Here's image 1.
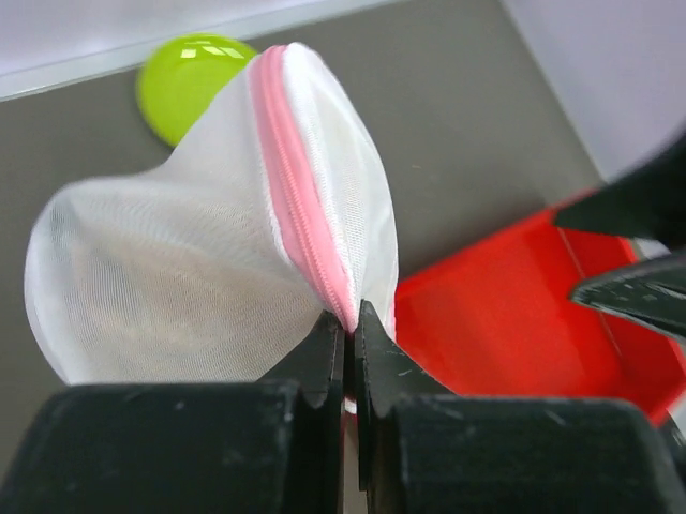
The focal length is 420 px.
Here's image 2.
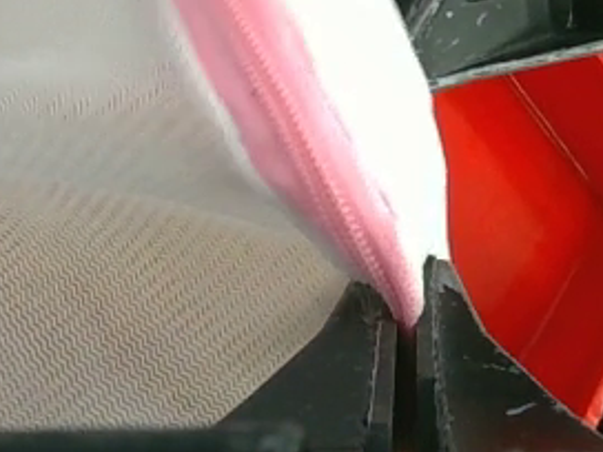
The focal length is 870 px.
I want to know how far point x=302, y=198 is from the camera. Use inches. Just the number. 4.9
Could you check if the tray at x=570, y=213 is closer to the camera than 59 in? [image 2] Yes
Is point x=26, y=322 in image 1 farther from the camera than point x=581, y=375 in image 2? No
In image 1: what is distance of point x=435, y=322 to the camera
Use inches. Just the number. 20.1
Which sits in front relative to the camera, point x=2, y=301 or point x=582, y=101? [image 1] point x=2, y=301
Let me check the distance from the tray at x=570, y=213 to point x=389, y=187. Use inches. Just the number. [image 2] 22.3
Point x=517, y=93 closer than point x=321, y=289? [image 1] No
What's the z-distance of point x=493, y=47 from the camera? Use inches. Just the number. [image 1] 25.6
